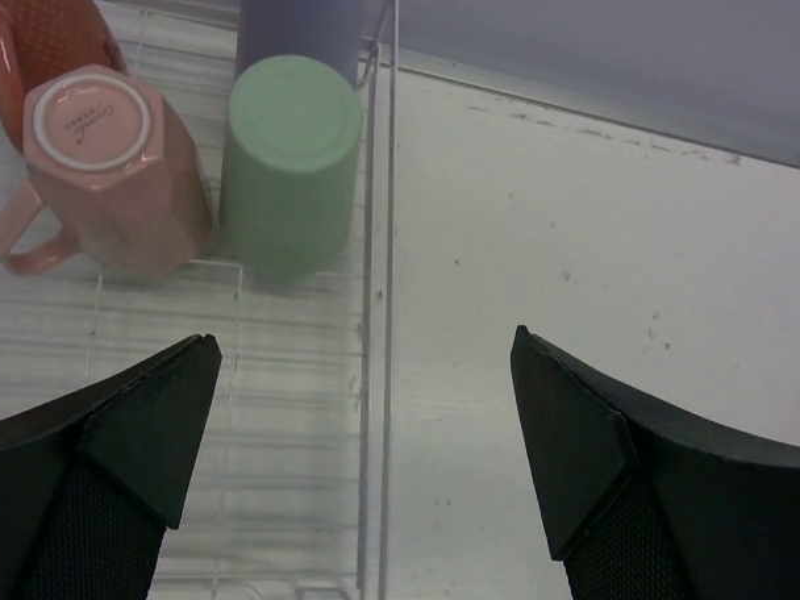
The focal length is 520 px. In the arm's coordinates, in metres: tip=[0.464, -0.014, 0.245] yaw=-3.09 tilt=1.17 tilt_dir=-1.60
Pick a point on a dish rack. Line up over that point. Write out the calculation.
Dish rack: at (287, 511)
Spot straight below the gripper: (308, 422)
Error right in the picture ≈ -0.011 m
Error up in the picture ≈ -0.059 m
Picture right, in the arm's axes = (cos(yaw), sin(yaw)) = (cos(-3.09), sin(-3.09)) = (-0.999, -0.052)
Picture up, in the arm's axes = (-sin(yaw), cos(yaw)) = (0.052, -0.999)
Move = error right · picture right + error up · picture up = -0.011 · (-0.999, -0.052) + (-0.059) · (0.052, -0.999) = (0.008, 0.060) m
Target = tip + move = (0.464, -0.014) + (0.008, 0.060) = (0.472, 0.046) m
Length of the move = √(0.008² + 0.060²) = 0.061 m
Lined up already (within 0.02 m)? 0.061 ≥ 0.02, so no
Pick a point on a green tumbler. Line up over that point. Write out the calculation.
Green tumbler: at (295, 116)
Spot straight below the gripper: (308, 422)
Error right in the picture ≈ -0.023 m
Error up in the picture ≈ 0.119 m
Picture right, in the arm's axes = (cos(yaw), sin(yaw)) = (cos(-3.09), sin(-3.09)) = (-0.999, -0.052)
Picture up, in the arm's axes = (-sin(yaw), cos(yaw)) = (0.052, -0.999)
Move = error right · picture right + error up · picture up = -0.023 · (-0.999, -0.052) + 0.119 · (0.052, -0.999) = (0.029, -0.118) m
Target = tip + move = (0.464, -0.014) + (0.029, -0.118) = (0.493, -0.132) m
Length of the move = √(0.029² + (-0.118)²) = 0.122 m
Lined up already (within 0.02 m)? 0.122 ≥ 0.02, so no
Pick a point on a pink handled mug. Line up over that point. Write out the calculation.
Pink handled mug: at (32, 26)
Spot straight below the gripper: (308, 422)
Error right in the picture ≈ -0.158 m
Error up in the picture ≈ 0.183 m
Picture right, in the arm's axes = (cos(yaw), sin(yaw)) = (cos(-3.09), sin(-3.09)) = (-0.999, -0.052)
Picture up, in the arm's axes = (-sin(yaw), cos(yaw)) = (0.052, -0.999)
Move = error right · picture right + error up · picture up = -0.158 · (-0.999, -0.052) + 0.183 · (0.052, -0.999) = (0.167, -0.175) m
Target = tip + move = (0.464, -0.014) + (0.167, -0.175) = (0.631, -0.189) m
Length of the move = √(0.167² + (-0.175)²) = 0.242 m
Lined up already (within 0.02 m)? 0.242 ≥ 0.02, so no
